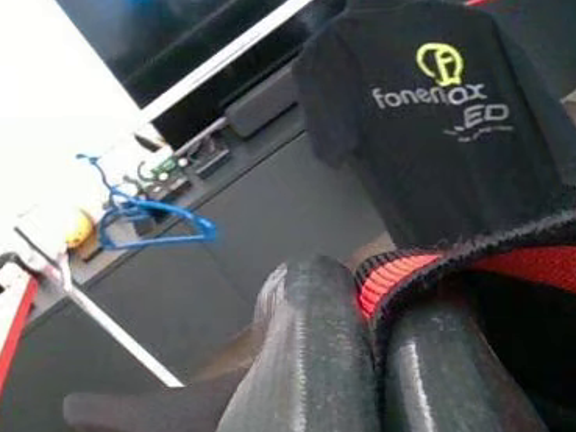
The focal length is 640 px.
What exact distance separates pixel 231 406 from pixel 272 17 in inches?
35.51

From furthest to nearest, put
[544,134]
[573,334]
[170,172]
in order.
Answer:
1. [170,172]
2. [544,134]
3. [573,334]

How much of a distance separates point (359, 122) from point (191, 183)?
524mm

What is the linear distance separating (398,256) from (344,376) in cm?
2.3

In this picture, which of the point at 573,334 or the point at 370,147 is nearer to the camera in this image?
the point at 573,334

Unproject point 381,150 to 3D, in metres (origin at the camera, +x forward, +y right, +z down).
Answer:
(1.034, 0.156, -0.108)

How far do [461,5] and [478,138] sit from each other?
195 mm

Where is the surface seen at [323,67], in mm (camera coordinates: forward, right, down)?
(978, 57, -230)

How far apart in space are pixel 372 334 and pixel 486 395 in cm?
1.5

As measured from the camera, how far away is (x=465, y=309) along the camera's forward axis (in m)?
0.069

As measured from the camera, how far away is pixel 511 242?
0.228 ft

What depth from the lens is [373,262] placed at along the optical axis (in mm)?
81

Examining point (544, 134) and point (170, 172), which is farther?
point (170, 172)

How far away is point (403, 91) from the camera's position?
947mm

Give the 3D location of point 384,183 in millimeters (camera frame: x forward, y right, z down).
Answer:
(1076, 168, -57)

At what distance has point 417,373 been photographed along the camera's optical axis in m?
0.060

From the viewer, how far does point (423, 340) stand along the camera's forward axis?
0.209ft

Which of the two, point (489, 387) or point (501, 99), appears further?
point (501, 99)

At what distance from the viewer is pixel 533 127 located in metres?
0.896

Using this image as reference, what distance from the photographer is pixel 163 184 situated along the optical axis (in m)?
1.491

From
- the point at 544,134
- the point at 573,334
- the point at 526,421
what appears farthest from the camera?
the point at 544,134

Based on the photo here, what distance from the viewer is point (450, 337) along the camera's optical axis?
6.4cm
